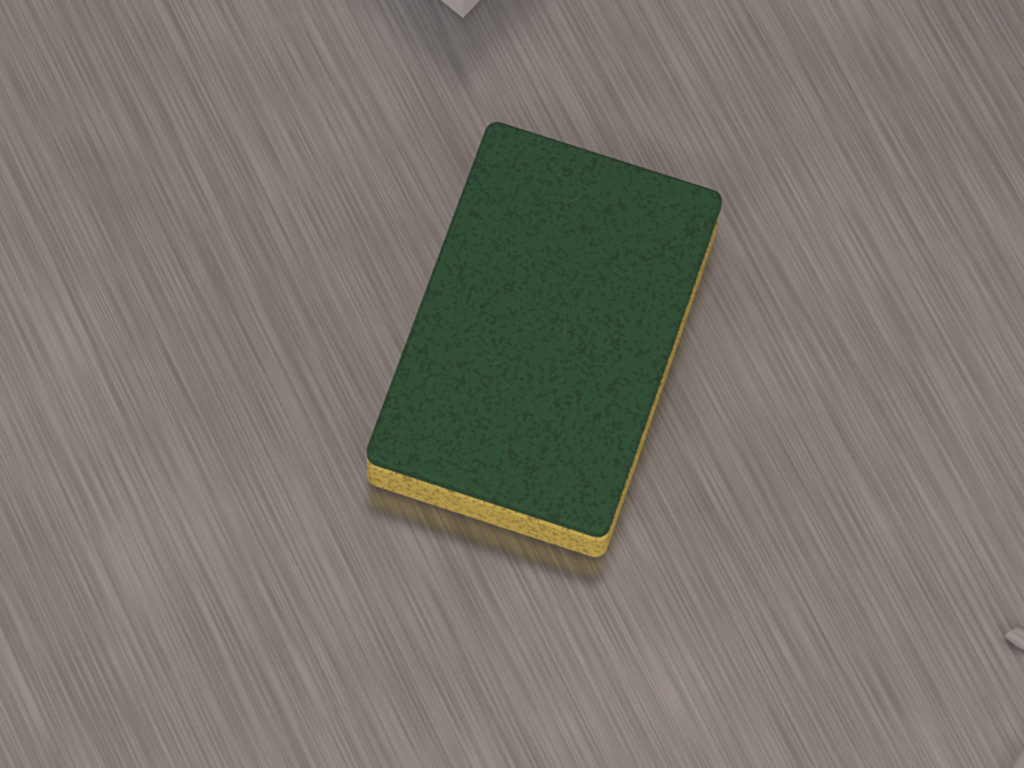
[request] Estimate the distance from the camera to the sponge seen at (544,339). In cm, please. Leave out the unit.
[reply] 122
[request] How far does the camera sit from the spot at pixel (629,301)? In cm, please. Leave out the unit.
[reply] 122
[request] the spot at pixel (473,47) further than 70cm from cam
[reply] Yes.
[request] Depth estimate for the spot at pixel (430,300), please. In cm, please. Leave out the unit.
[reply] 122
